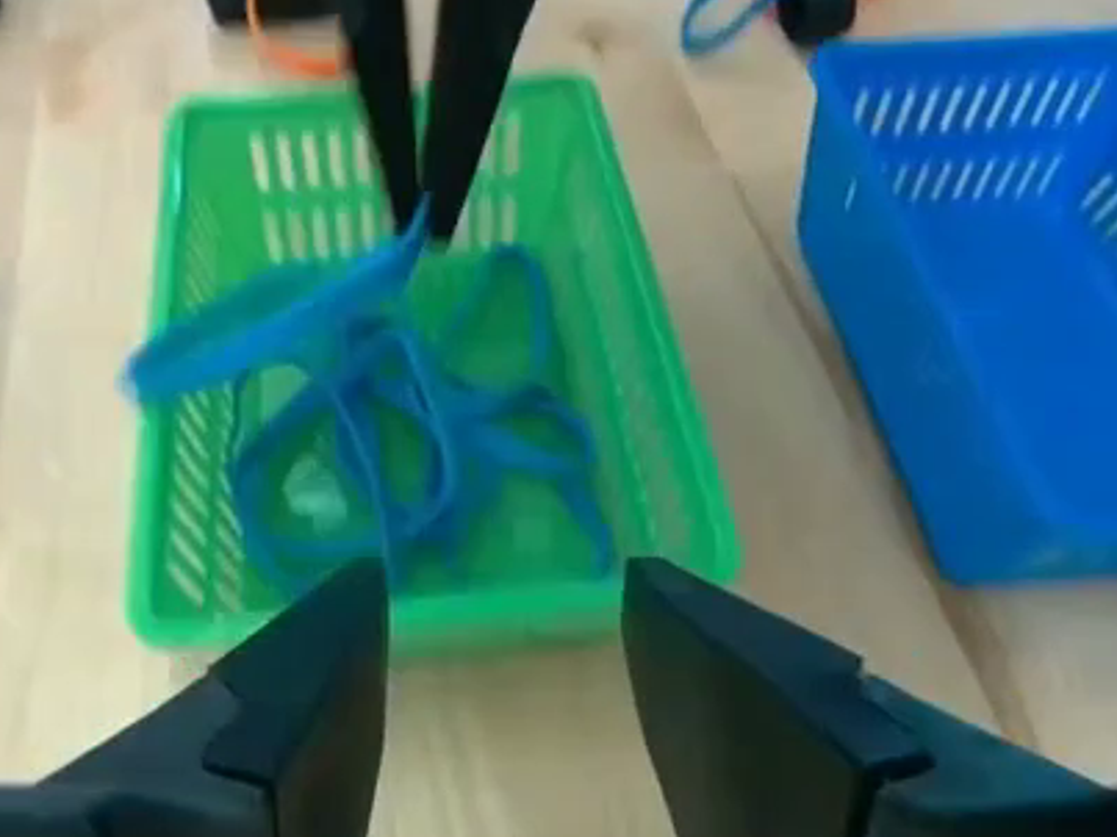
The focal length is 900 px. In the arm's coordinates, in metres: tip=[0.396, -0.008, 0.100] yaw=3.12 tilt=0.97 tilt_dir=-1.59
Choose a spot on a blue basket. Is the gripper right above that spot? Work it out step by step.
Blue basket: at (1054, 200)
Going straight down, the gripper lands at: (485, 823)
Offset right in the picture ≈ 0.188 m
Offset up in the picture ≈ 0.185 m
Picture right, in the arm's axes = (cos(yaw), sin(yaw)) = (cos(3.12), sin(3.12)) = (-1.000, 0.022)
Picture up, in the arm's axes = (-sin(yaw), cos(yaw)) = (-0.022, -1.000)
Move = offset right × picture right + offset up × picture up = 0.188 × (-1.000, 0.022) + 0.185 × (-0.022, -1.000) = (-0.192, -0.181) m
Goal = tip + move = (0.396, -0.008) + (-0.192, -0.181) = (0.204, -0.189) m
Distance to move = √((-0.192)² + (-0.181)²) = 0.264 m
Lined up (within 0.02 m)? 0.264 ≥ 0.02, so no
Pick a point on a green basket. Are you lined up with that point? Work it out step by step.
Green basket: at (273, 181)
Going straight down, the gripper lands at: (485, 823)
Offset right in the picture ≈ -0.055 m
Offset up in the picture ≈ 0.161 m
Picture right, in the arm's axes = (cos(yaw), sin(yaw)) = (cos(3.12), sin(3.12)) = (-1.000, 0.022)
Picture up, in the arm's axes = (-sin(yaw), cos(yaw)) = (-0.022, -1.000)
Move = offset right × picture right + offset up × picture up = -0.055 × (-1.000, 0.022) + 0.161 × (-0.022, -1.000) = (0.051, -0.162) m
Goal = tip + move = (0.396, -0.008) + (0.051, -0.162) = (0.447, -0.170) m
Distance to move = √(0.051² + (-0.162)²) = 0.170 m
Lined up (within 0.02 m)? 0.170 ≥ 0.02, so no
